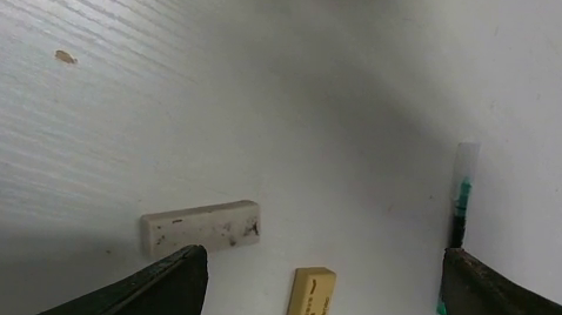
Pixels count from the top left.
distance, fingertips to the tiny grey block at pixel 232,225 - 3.3in
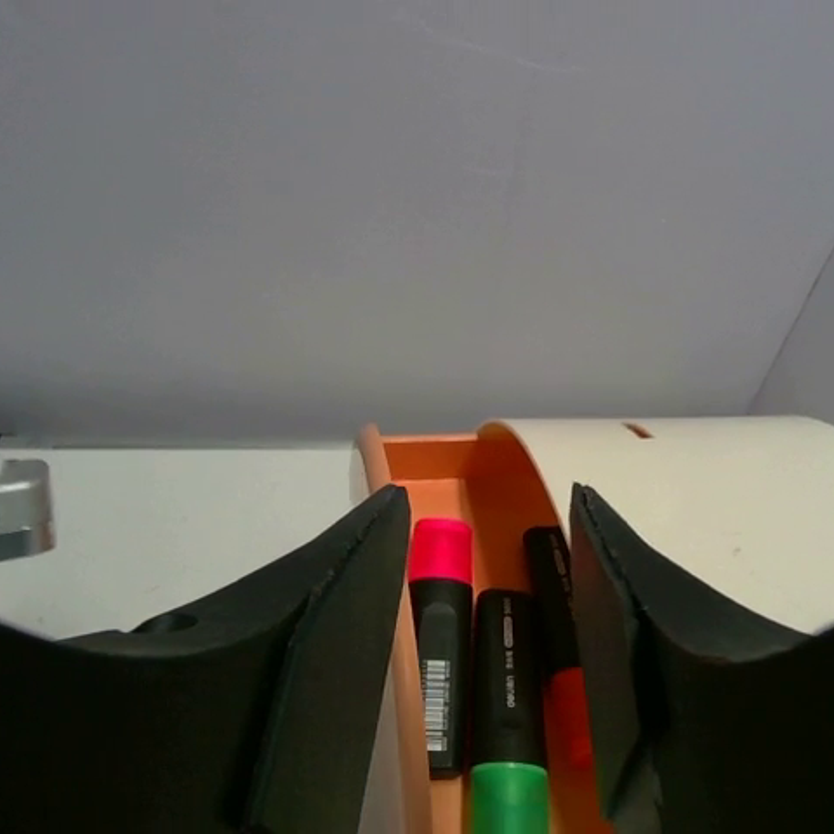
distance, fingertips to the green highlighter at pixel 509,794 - 4.6in
